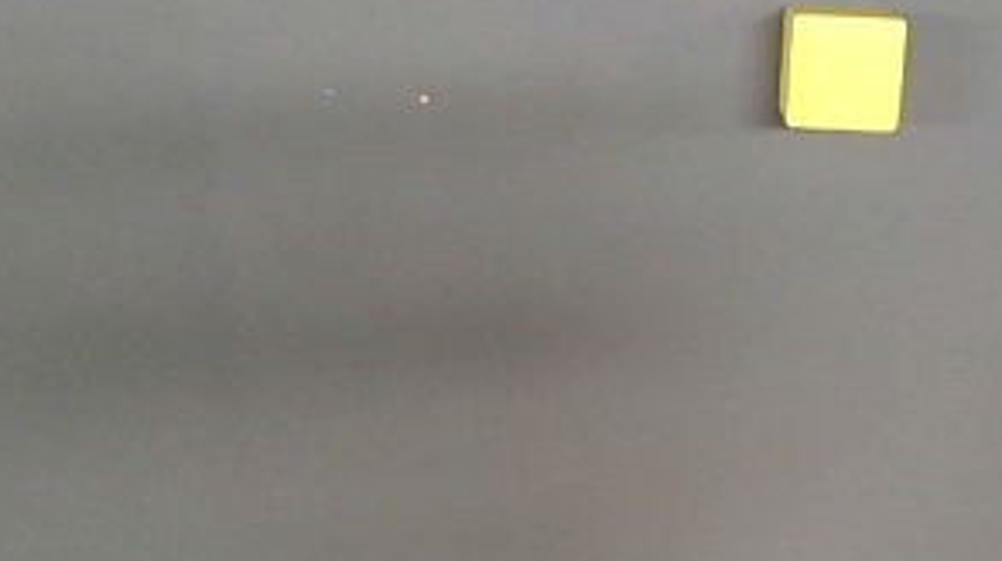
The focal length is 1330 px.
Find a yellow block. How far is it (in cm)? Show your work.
Location: (842, 83)
Endpoints: (781, 67), (900, 73)
Apparent size = sqrt((900 - 781)^2 + (73 - 67)^2) = 119 px
Physical size ≈ 5.2 cm
Distance from the camera = focal length * physical size / apparent size = 1330 * 5.2 / 119 = 58.1 cm
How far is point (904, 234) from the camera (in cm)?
64.0
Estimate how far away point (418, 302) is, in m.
0.653
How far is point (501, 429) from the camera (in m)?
0.669
